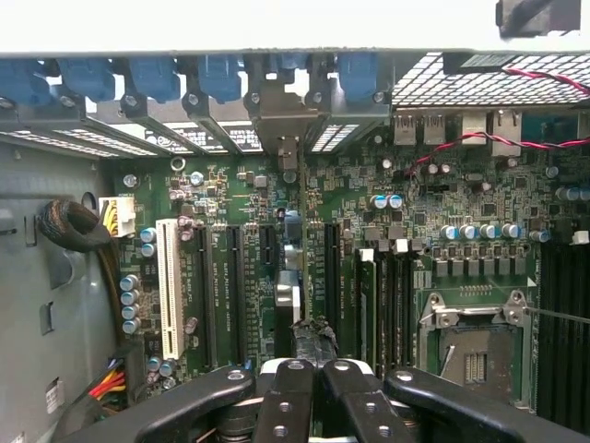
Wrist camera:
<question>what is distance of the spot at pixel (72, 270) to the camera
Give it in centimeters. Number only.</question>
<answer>18</answer>
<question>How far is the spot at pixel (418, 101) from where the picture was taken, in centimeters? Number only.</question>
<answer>18</answer>
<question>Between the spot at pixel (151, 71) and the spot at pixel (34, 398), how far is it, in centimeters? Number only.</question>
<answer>16</answer>
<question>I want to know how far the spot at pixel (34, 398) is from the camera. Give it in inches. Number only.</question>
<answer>6</answer>
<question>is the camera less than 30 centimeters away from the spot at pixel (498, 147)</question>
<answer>Yep</answer>
